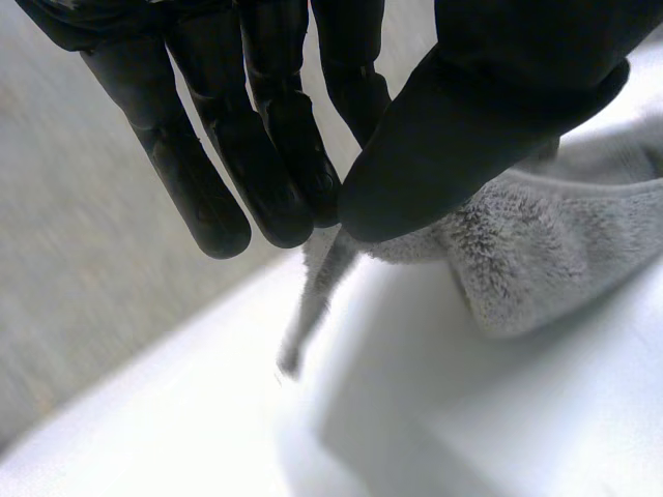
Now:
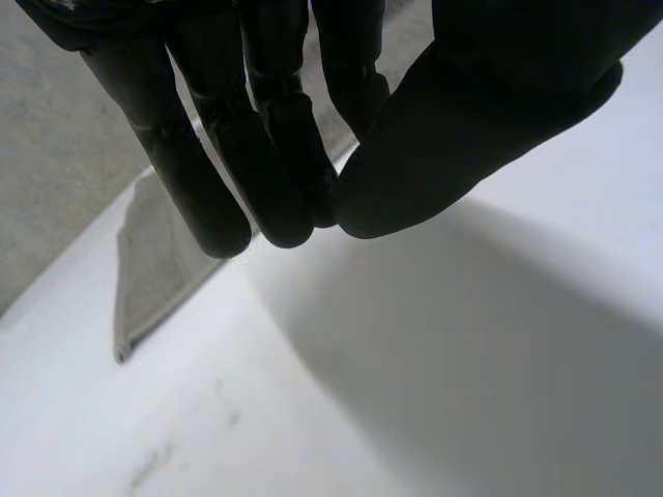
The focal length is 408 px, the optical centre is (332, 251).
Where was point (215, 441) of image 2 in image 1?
out of view
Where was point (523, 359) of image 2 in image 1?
out of view
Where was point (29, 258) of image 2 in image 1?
[57, 391]
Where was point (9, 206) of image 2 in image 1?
[57, 339]
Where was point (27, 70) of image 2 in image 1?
[115, 224]
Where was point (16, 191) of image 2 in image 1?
[68, 325]
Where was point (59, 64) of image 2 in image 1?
[143, 222]
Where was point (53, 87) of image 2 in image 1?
[132, 239]
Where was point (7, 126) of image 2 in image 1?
[82, 268]
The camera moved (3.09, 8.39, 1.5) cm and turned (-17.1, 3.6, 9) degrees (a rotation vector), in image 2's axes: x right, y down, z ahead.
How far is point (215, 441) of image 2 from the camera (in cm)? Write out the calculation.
Same point in image 1: out of view, so can't triangulate
Estimated depth: about 16.6 cm
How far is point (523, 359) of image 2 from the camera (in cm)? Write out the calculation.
Same point in image 1: out of view, so can't triangulate
Estimated depth: about 12.4 cm
